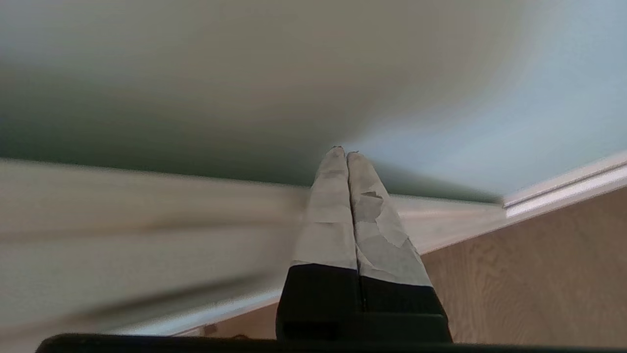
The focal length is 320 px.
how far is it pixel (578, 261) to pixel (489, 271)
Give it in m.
0.169 meters.

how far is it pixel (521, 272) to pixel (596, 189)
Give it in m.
0.229 meters.

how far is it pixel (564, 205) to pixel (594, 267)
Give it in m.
0.145 meters.

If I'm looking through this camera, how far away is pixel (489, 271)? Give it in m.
0.729 meters.

